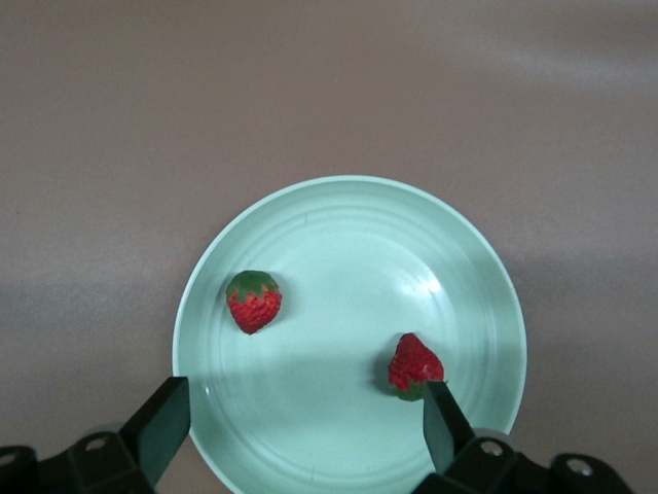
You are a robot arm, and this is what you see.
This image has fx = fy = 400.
### If I'm looking through this camera, how far away is the pale green plate at <351, 256>, in m? Digits only.
0.246

### What's the camera depth reading for the spot at pixel <571, 72>, in m? Digits only.
0.268

### What distance is there between the pale green plate at <351, 256> and the spot at pixel <448, 277>, in m? Digits only.
0.061

### Estimate how far from the lens the spot at pixel <575, 67> is. Report lengths in m. Digits only.
0.269

